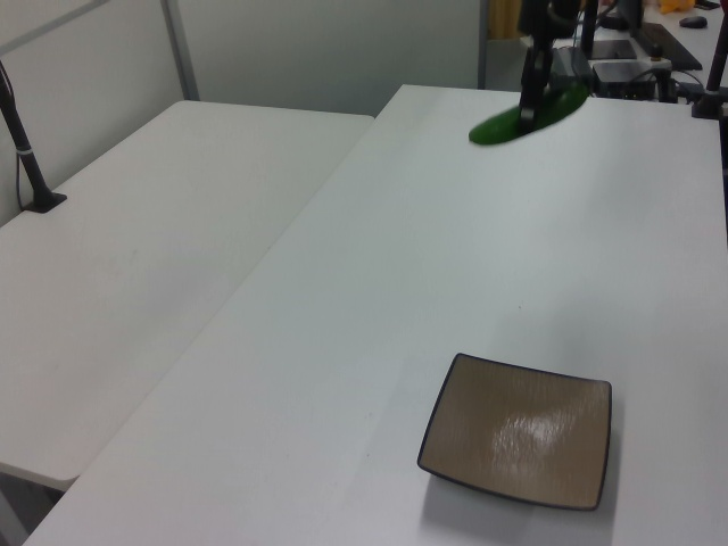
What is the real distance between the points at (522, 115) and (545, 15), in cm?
13.0
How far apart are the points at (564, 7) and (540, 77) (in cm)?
8.8
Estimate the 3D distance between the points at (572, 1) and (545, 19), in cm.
5.0
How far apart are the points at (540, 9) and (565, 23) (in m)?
0.037
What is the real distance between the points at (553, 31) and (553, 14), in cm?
2.1
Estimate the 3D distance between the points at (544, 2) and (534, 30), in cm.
3.4
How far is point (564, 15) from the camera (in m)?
0.867
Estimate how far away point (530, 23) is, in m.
0.881
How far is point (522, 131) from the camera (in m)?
0.954
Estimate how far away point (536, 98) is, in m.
0.908
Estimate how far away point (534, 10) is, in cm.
87.3
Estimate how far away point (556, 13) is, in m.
0.864
